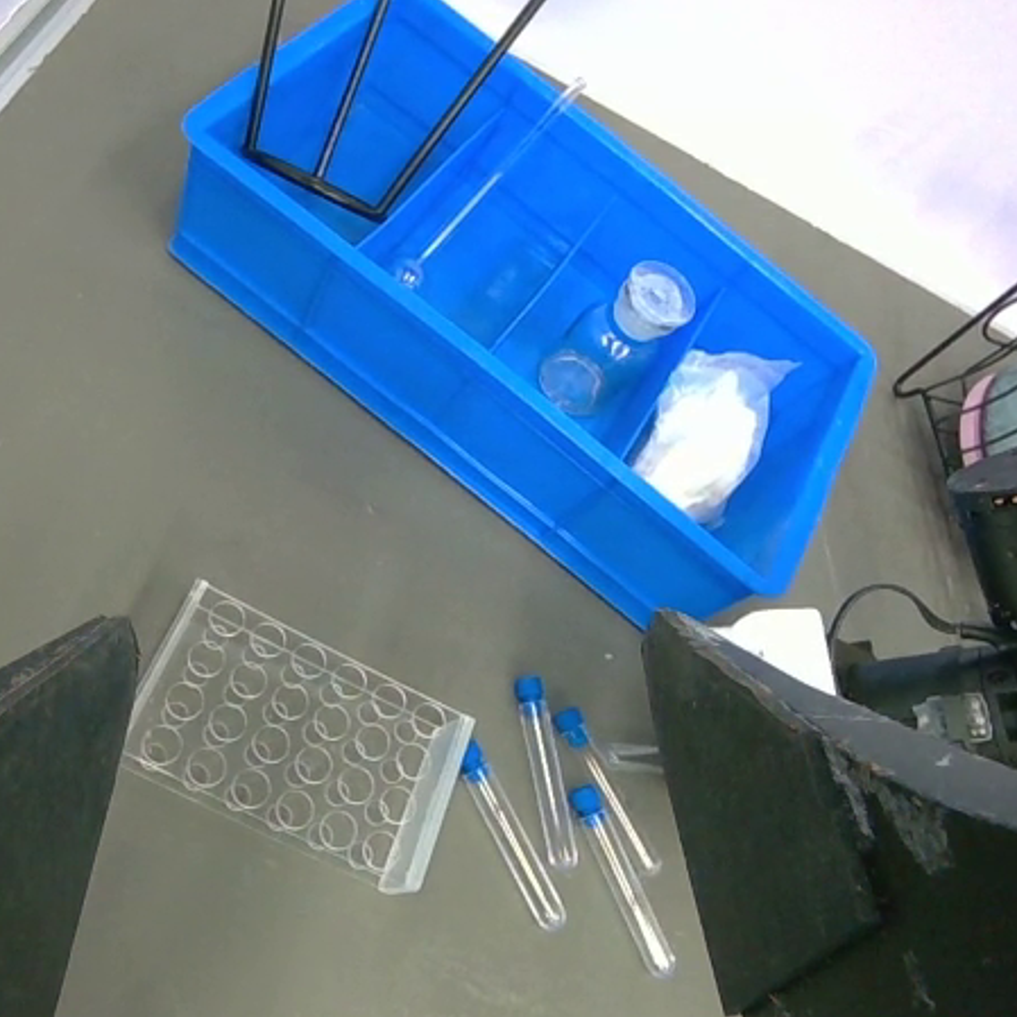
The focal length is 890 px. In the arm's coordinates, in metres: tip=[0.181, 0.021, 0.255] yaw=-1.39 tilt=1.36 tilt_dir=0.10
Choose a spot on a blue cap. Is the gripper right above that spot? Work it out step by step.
Blue cap: at (567, 723)
Spot straight below the gripper: (183, 830)
Offset right in the picture ≈ 0.175 m
Offset up in the picture ≈ 0.057 m
Picture right, in the arm's axes = (cos(yaw), sin(yaw)) = (cos(-1.39), sin(-1.39)) = (0.180, -0.984)
Picture up, in the arm's axes = (-sin(yaw), cos(yaw)) = (0.984, 0.180)
Move = offset right × picture right + offset up × picture up = 0.175 × (0.180, -0.984) + 0.057 × (0.984, 0.180) = (0.088, -0.162) m
Target = tip + move = (0.181, 0.021) + (0.088, -0.162) = (0.269, -0.141) m
Length of the move = √(0.088² + (-0.162)²) = 0.184 m
Lined up (within 0.02 m)? 0.184 ≥ 0.02, so no
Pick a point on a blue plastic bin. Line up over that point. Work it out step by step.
Blue plastic bin: at (442, 356)
Spot straight below the gripper: (183, 830)
Offset right in the picture ≈ 0.086 m
Offset up in the picture ≈ 0.204 m
Picture right, in the arm's axes = (cos(yaw), sin(yaw)) = (cos(-1.39), sin(-1.39)) = (0.180, -0.984)
Picture up, in the arm's axes = (-sin(yaw), cos(yaw)) = (0.984, 0.180)
Move = offset right × picture right + offset up × picture up = 0.086 × (0.180, -0.984) + 0.204 × (0.984, 0.180) = (0.216, -0.048) m
Target = tip + move = (0.181, 0.021) + (0.216, -0.048) = (0.397, -0.027) m
Length of the move = √(0.216² + (-0.048)²) = 0.221 m
Lined up already (within 0.02 m)? 0.221 ≥ 0.02, so no
